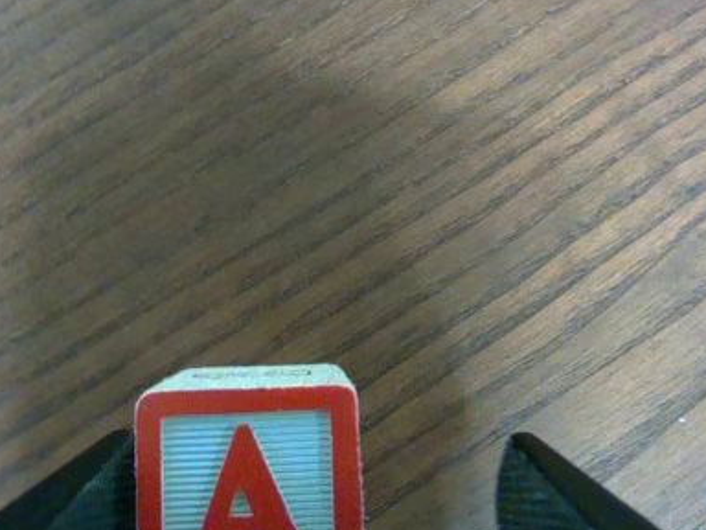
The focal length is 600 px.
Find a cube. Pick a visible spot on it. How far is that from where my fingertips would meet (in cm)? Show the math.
Where the fingertips would meet: pixel (310, 464), depth ≈ 9.5 cm
Cube: pixel (249, 453), depth ≈ 8.0 cm
Forward = object depth - fingertip depth = 8.0 - 9.5 = -1.5 cm
Right of the fingertips ≈ -0.8 cm
Down from the fingertips ≈ -0.7 cm
Total distance = √(forward² + right² + down²) = √((-1.5)² + (-0.8)² + (-0.7)²) = 1.8 cm
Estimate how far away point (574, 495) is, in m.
0.072
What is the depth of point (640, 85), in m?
0.118
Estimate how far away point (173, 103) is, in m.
0.113
